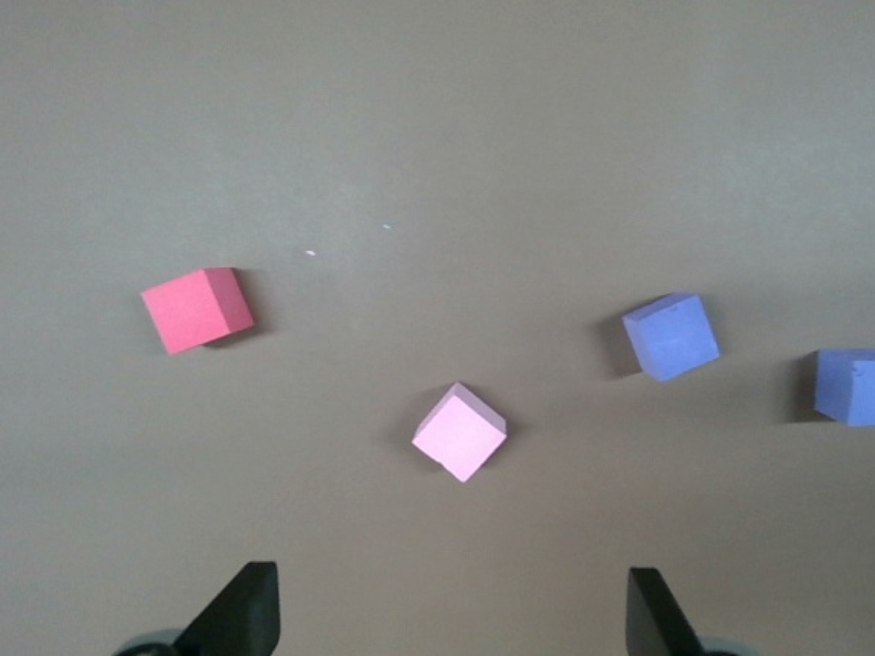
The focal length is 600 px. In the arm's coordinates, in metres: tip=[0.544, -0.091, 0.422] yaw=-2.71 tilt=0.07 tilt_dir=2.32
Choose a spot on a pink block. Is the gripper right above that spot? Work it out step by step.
Pink block: at (464, 428)
Where the gripper would land: (471, 369)
Error right in the image ≈ -0.007 m
Error up in the image ≈ -0.045 m
Image right, in the arm's axes = (cos(yaw), sin(yaw)) = (cos(-2.71), sin(-2.71)) = (-0.908, -0.418)
Image up, in the arm's axes = (-sin(yaw), cos(yaw)) = (0.418, -0.908)
Move = error right × image right + error up × image up = -0.007 × (-0.908, -0.418) + (-0.045) × (0.418, -0.908) = (-0.012, 0.044) m
Goal = tip + move = (0.544, -0.091) + (-0.012, 0.044) = (0.532, -0.047) m
Distance to move = √((-0.012)² + 0.044²) = 0.046 m
Lined up (within 0.02 m)? 0.046 ≥ 0.02, so no
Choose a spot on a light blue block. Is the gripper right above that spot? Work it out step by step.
Light blue block: at (672, 335)
Where the gripper would land: (471, 369)
Error right in the image ≈ 0.180 m
Error up in the image ≈ 0.037 m
Image right, in the arm's axes = (cos(yaw), sin(yaw)) = (cos(-2.71), sin(-2.71)) = (-0.908, -0.418)
Image up, in the arm's axes = (-sin(yaw), cos(yaw)) = (0.418, -0.908)
Move = error right × image right + error up × image up = 0.180 × (-0.908, -0.418) + 0.037 × (0.418, -0.908) = (-0.148, -0.109) m
Goal = tip + move = (0.544, -0.091) + (-0.148, -0.109) = (0.396, -0.200) m
Distance to move = √((-0.148)² + (-0.109)²) = 0.184 m
Lined up (within 0.02 m)? 0.184 ≥ 0.02, so no
